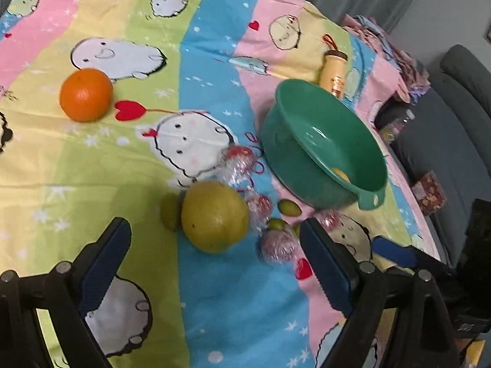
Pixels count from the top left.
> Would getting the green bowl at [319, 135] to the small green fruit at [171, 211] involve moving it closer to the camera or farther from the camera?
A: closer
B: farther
A
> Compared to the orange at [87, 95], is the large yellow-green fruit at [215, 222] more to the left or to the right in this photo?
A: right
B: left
A
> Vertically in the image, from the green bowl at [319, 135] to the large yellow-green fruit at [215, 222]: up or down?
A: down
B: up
A
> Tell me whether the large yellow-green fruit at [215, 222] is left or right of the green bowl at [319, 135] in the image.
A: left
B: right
A
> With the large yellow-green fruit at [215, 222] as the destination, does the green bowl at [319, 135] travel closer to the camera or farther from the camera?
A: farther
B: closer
B
